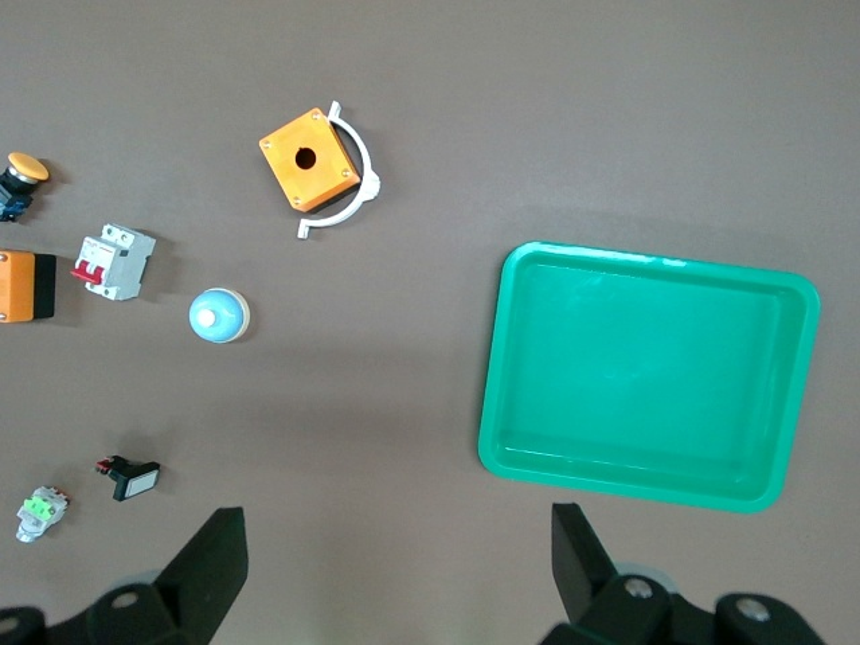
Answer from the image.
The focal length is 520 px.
| the green tray width estimate | 13.2 inches |
